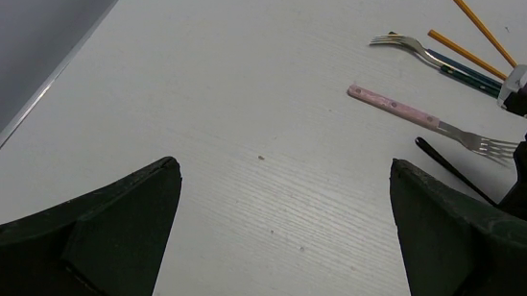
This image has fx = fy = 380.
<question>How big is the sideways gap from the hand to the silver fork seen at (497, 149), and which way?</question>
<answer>Right: 24.8 cm</answer>
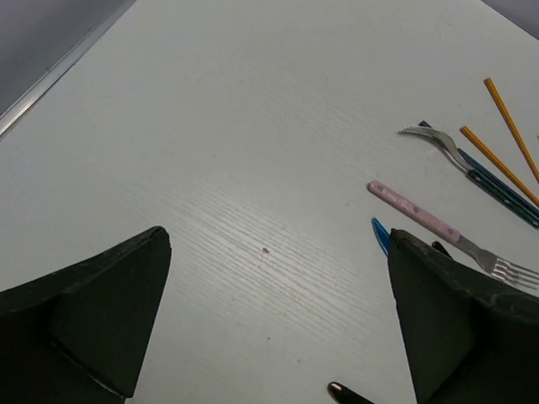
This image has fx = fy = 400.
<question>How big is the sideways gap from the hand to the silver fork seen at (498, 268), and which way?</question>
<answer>Right: 23.9 cm</answer>
